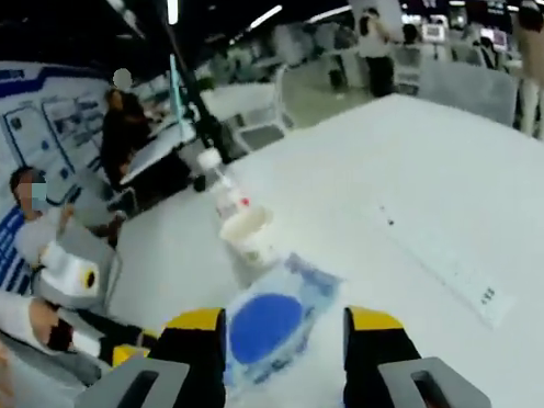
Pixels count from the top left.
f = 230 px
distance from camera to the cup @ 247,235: 12.3 in
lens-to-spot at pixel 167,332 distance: 2.9 in
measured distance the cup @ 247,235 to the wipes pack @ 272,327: 5.0 in
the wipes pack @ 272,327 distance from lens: 10.3 in
